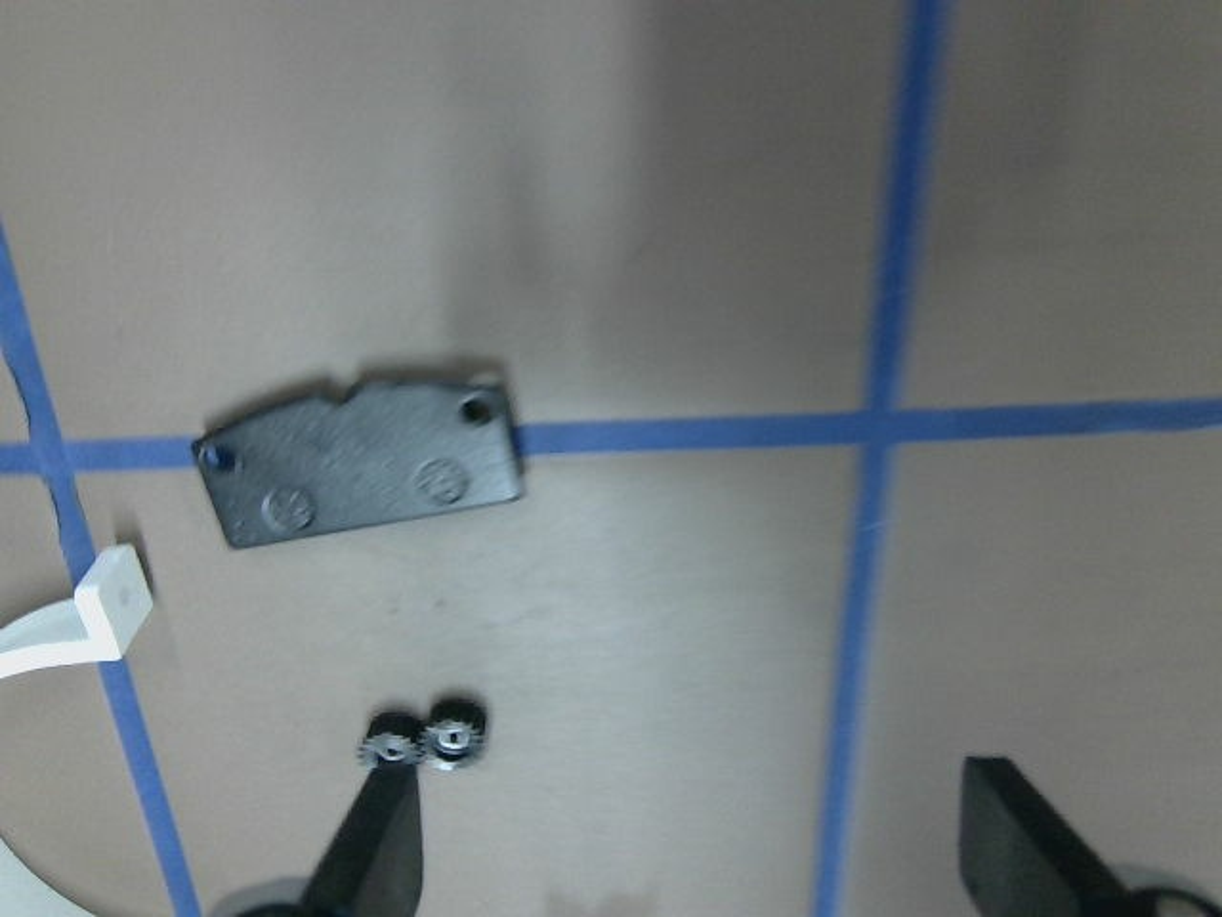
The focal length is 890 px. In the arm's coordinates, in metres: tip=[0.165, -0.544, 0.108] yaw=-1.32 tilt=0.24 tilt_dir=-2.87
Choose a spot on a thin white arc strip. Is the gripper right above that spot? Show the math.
Thin white arc strip: at (86, 629)
Going straight down, the gripper lands at: (656, 520)
Offset right in the image ~ -0.167 m
Offset up in the image ~ -0.022 m
Image right, in the arm's axes = (cos(yaw), sin(yaw)) = (cos(-1.32), sin(-1.32)) = (0.248, -0.969)
Image up, in the arm's axes = (-sin(yaw), cos(yaw)) = (0.969, 0.248)
Move = offset right * image right + offset up * image up = -0.167 * (0.248, -0.969) + (-0.022) * (0.969, 0.248) = (-0.063, 0.156) m
New position = tip + move = (0.165, -0.544) + (-0.063, 0.156) = (0.102, -0.388) m
Length of the move = sqrt((-0.063)**2 + 0.156**2) = 0.168 m
Lined up (within 0.02 m)? 0.168 >= 0.02, so no
